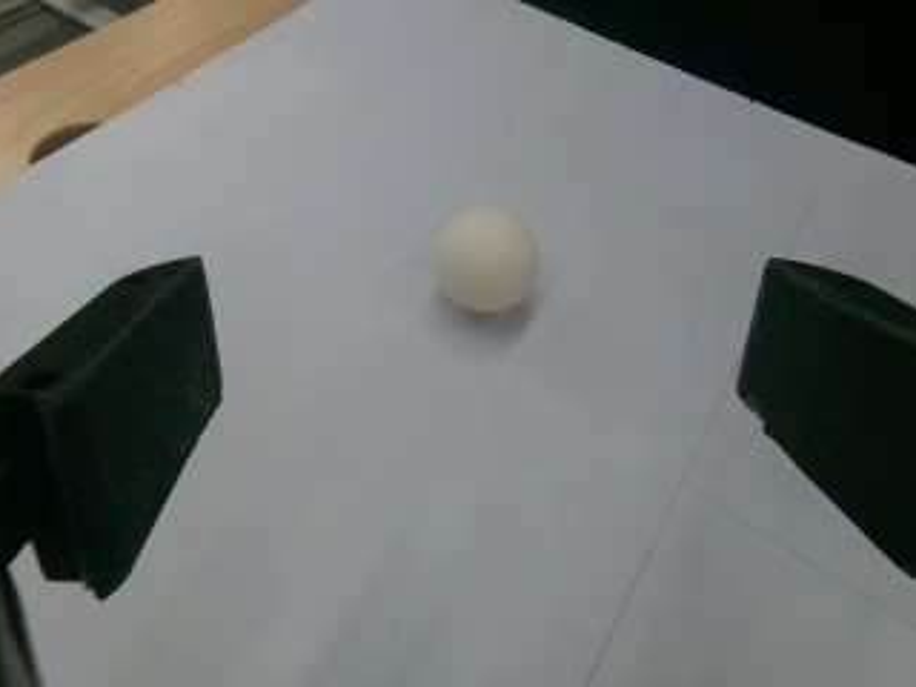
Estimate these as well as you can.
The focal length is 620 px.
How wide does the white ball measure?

39 mm

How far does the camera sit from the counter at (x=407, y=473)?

209 mm

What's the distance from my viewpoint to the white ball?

223 mm

